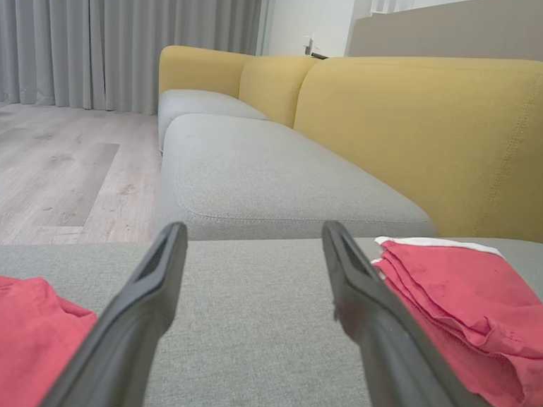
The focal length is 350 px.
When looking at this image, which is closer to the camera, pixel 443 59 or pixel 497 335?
pixel 497 335

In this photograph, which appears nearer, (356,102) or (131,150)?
(356,102)

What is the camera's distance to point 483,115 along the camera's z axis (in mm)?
729

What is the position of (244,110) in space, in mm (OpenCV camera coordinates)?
(-147, -508, 1880)

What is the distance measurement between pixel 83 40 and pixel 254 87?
184.0 cm

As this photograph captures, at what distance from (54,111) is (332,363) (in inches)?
129.24

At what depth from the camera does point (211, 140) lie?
39.24 inches

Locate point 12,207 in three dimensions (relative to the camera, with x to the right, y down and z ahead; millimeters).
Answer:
(-929, 13, 1173)

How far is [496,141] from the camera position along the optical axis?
70.4cm

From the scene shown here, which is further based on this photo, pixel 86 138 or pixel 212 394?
pixel 86 138

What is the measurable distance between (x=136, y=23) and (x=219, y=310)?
11.337ft

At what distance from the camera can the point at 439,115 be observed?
0.83m

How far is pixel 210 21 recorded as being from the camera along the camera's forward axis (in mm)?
3229

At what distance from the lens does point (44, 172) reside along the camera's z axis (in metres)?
1.51

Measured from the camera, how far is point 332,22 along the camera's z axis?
1.95 meters

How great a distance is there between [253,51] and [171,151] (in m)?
2.83

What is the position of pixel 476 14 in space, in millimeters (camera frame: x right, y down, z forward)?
(655, -605, 1116)

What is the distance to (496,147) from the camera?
705 mm

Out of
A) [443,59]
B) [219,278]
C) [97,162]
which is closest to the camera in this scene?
[219,278]

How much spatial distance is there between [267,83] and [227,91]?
75.3 centimetres

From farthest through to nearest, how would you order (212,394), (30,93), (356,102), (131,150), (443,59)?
1. (30,93)
2. (131,150)
3. (356,102)
4. (443,59)
5. (212,394)

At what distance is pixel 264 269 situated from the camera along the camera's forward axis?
364mm

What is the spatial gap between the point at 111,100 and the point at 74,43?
0.56m
